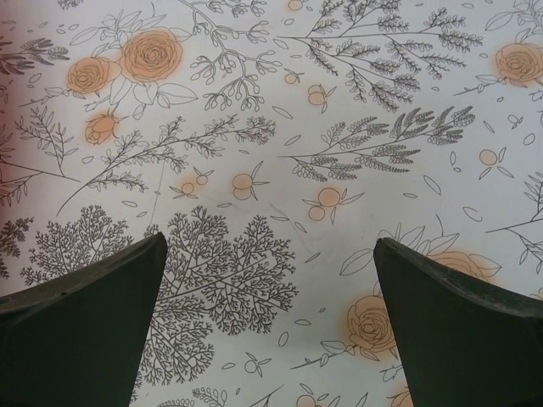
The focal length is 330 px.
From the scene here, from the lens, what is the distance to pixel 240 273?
0.171 meters

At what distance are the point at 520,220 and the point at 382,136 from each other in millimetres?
83

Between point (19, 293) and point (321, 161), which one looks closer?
point (19, 293)

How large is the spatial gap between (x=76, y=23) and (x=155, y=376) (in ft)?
0.733

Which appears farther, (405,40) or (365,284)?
(405,40)

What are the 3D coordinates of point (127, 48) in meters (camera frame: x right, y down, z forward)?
(-0.093, -0.098, 0.211)

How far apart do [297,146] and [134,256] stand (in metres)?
0.107

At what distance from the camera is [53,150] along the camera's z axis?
0.195 m

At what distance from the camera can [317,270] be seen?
0.557 ft

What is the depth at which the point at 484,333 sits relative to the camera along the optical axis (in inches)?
2.84

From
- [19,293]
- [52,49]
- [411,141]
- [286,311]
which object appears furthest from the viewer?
[52,49]

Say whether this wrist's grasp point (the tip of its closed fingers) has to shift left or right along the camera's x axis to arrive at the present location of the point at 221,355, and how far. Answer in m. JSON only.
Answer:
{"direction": "left", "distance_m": 0.024}

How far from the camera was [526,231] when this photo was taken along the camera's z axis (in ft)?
0.556

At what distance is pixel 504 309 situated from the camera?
7.2cm

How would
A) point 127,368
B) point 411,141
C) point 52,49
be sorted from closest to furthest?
point 127,368
point 411,141
point 52,49

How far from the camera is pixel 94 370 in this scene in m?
0.091

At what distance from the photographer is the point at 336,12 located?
0.691ft

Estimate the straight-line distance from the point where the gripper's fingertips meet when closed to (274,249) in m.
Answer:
0.025

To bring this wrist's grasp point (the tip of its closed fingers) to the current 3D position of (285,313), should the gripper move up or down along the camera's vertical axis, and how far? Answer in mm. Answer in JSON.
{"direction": "down", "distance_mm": 36}

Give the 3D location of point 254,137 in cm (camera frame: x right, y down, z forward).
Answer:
(-1.0, -3.7, 19.1)

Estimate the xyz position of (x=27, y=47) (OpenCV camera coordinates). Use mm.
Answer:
(-160, -101, 215)

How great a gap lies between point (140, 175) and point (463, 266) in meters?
0.179

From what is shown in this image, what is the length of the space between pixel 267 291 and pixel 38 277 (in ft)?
0.402

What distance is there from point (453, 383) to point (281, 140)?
13.9cm

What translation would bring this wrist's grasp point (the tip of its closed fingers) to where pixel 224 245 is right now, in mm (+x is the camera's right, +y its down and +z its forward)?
(-24, 4, 26)

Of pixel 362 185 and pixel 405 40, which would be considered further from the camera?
pixel 405 40

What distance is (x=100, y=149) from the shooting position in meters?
0.194
